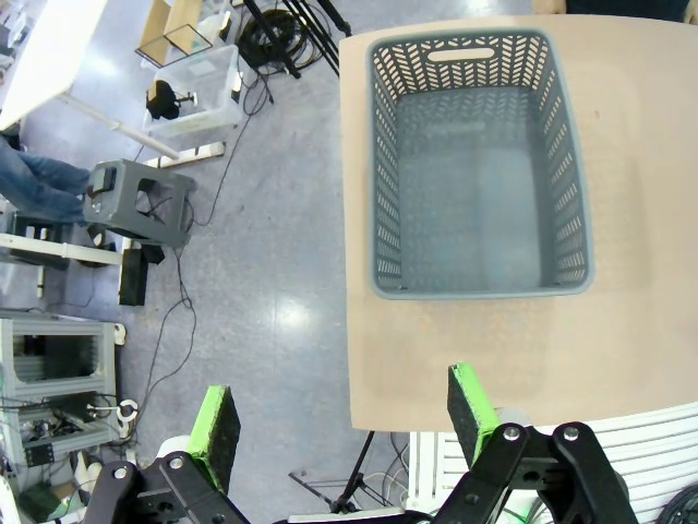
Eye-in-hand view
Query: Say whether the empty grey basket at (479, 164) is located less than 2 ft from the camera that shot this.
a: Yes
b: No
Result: a
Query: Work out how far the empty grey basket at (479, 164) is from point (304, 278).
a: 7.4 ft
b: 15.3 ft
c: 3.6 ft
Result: c
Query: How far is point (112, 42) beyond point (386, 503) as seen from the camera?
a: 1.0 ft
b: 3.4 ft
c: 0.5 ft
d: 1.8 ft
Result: b
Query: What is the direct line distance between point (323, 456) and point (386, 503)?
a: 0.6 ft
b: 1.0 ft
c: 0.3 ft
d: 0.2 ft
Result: b
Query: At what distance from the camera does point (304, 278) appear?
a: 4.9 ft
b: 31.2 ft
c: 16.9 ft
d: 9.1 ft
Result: a
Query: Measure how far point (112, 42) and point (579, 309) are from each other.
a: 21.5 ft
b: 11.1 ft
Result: b
